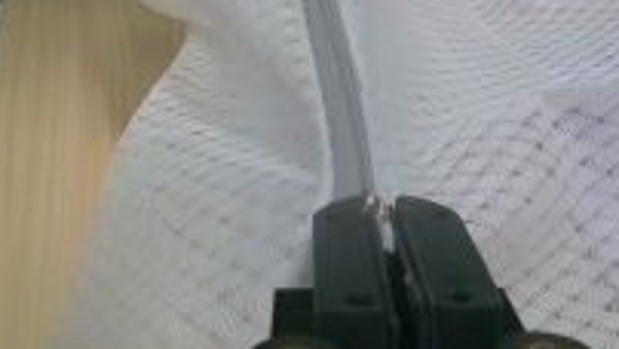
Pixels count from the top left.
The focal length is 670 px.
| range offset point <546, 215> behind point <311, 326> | 11.4 centimeters. |
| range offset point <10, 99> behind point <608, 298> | 9.0 centimeters. |
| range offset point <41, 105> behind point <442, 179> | 8.0 centimeters. |
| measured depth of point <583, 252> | 19.4 centimeters. |
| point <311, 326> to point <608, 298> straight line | 13.3 centimeters. |
